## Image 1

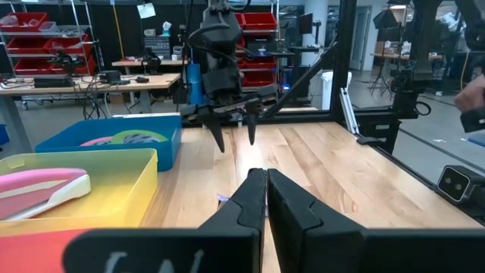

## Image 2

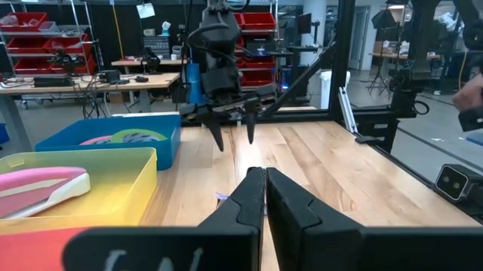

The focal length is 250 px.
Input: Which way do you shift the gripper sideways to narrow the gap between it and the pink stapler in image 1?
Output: left
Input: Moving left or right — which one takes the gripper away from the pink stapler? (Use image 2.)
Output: right
